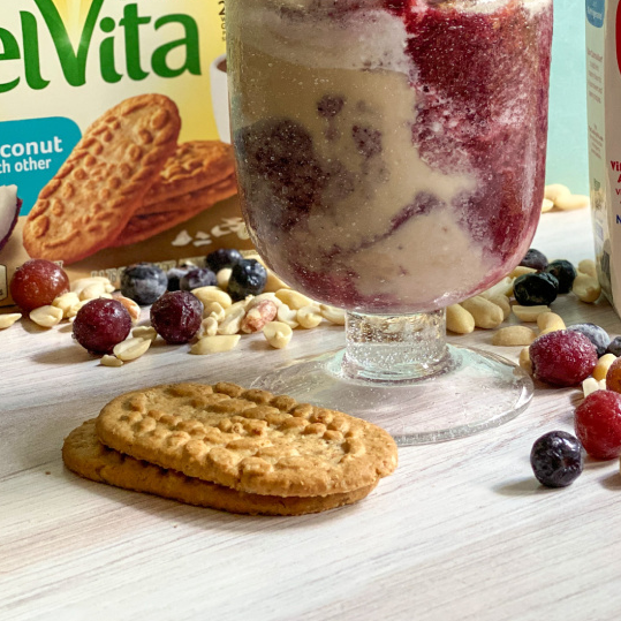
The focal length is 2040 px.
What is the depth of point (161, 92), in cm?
72.6
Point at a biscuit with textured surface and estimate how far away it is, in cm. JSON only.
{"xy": [182, 485], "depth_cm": 55.8}
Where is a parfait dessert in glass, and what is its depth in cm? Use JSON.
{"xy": [392, 167], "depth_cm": 57.8}
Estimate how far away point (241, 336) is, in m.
0.688
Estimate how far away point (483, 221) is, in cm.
59.6
